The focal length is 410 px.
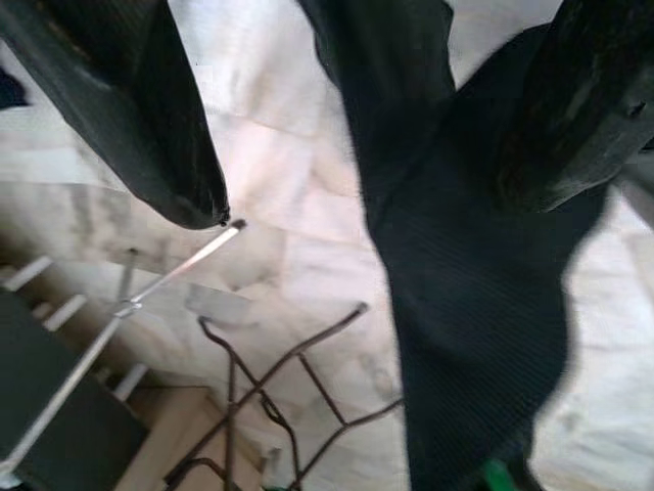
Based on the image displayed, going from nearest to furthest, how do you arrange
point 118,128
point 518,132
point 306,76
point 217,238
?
point 118,128 < point 518,132 < point 306,76 < point 217,238

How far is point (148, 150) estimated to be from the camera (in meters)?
0.065

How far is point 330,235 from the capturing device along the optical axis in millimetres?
1006

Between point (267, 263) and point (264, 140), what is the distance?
13.46 inches

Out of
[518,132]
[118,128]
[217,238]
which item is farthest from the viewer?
[217,238]

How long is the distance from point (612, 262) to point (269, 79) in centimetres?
82.7

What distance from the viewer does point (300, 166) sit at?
3.022 feet

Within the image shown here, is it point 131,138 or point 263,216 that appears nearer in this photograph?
point 131,138

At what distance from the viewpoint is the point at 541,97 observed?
77 millimetres

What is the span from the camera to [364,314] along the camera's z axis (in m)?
1.139

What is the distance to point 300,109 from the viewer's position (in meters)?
0.852

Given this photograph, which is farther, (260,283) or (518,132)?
(260,283)

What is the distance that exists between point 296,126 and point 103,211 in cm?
63.8

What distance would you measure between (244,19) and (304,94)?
0.175 metres

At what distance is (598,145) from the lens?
0.219ft

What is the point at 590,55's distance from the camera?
64mm

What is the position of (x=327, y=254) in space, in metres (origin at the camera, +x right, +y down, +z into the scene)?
(0.002, -0.001, 1.039)

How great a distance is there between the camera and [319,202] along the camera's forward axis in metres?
0.960

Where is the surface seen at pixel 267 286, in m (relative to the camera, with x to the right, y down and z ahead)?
(-0.169, 0.092, 1.159)

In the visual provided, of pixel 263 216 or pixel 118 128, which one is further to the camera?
pixel 263 216

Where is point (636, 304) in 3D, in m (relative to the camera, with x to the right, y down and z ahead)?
(0.696, 0.111, 0.905)

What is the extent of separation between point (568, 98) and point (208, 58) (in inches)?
35.21

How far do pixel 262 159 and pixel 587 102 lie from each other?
907 mm
